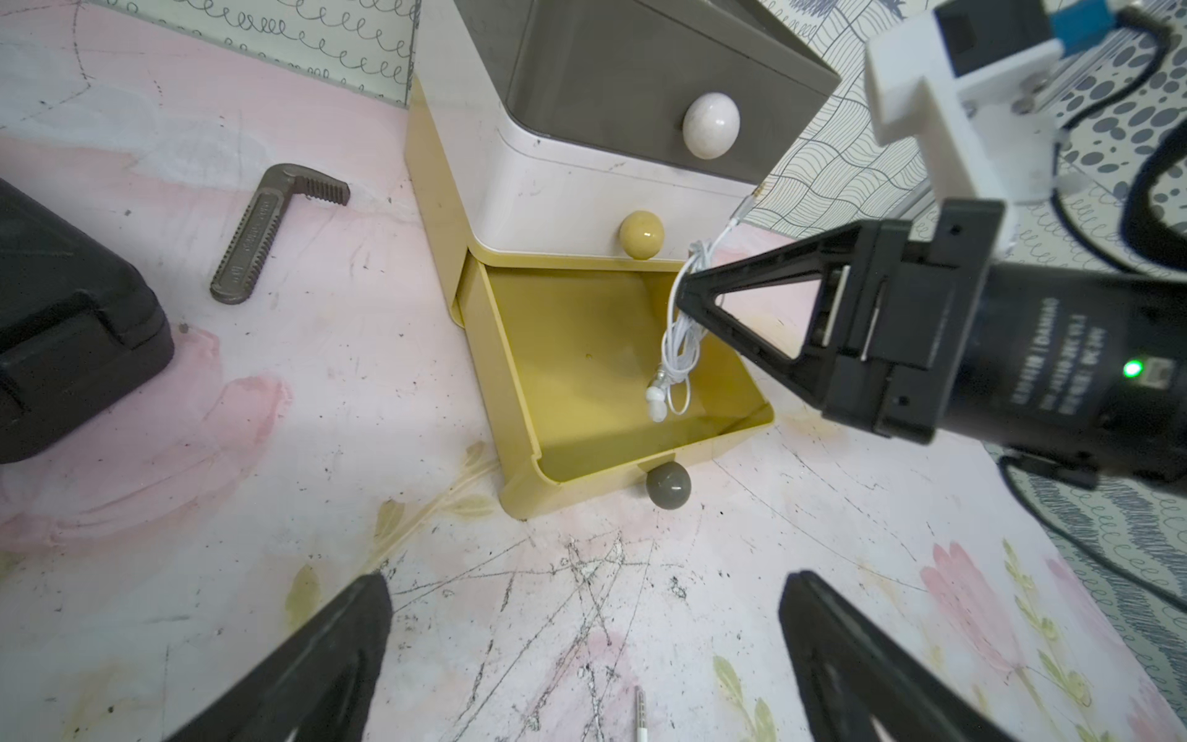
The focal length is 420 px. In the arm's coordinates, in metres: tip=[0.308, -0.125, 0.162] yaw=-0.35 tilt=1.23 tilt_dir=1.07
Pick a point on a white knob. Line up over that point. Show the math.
White knob: at (711, 119)
Spot straight below the gripper: (464, 680)
Gap right in the image: about 0.048 m
Gap up in the image: about 0.198 m
Image right, in the arm's axes = (cos(yaw), sin(yaw)) = (cos(-0.35), sin(-0.35)) = (0.939, -0.343)
Image up, in the arm's axes = (-sin(yaw), cos(yaw)) = (0.343, 0.939)
Move = gap right * image right + gap up * image up = 0.048 * (0.939, -0.343) + 0.198 * (0.343, 0.939) = (0.113, 0.169) m
Target = tip + move = (0.308, -0.125) + (0.113, 0.169) = (0.421, 0.044) m
Distance to move = sqrt(0.113^2 + 0.169^2) = 0.203 m
Already lined up (within 0.02 m)? 0.203 >= 0.02, so no
